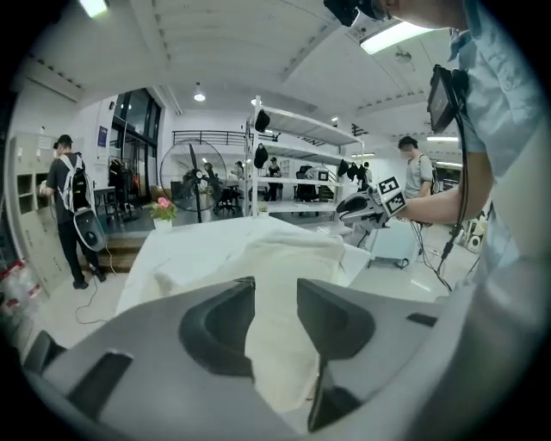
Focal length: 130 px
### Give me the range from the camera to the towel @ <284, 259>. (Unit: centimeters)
37.2

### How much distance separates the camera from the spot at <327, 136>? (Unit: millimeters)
1979

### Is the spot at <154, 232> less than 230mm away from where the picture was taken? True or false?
false

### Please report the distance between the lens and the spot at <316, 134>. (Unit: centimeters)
198.8

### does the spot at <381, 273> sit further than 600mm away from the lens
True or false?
true

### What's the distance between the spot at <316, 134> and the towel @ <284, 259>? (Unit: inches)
92.7

